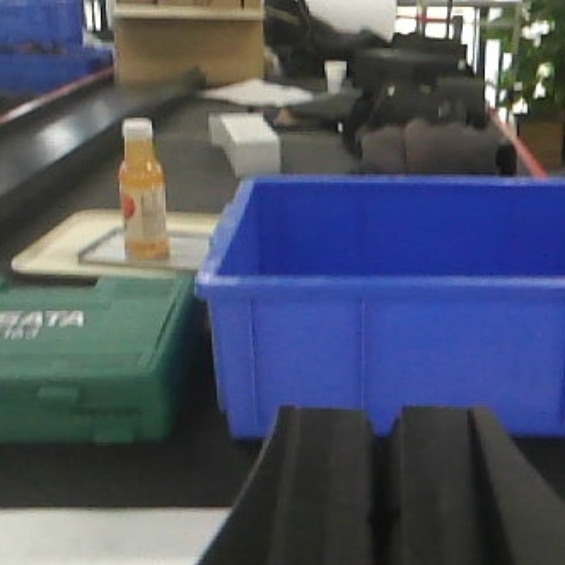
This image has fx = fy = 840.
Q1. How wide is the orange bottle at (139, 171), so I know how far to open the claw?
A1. 6 cm or so.

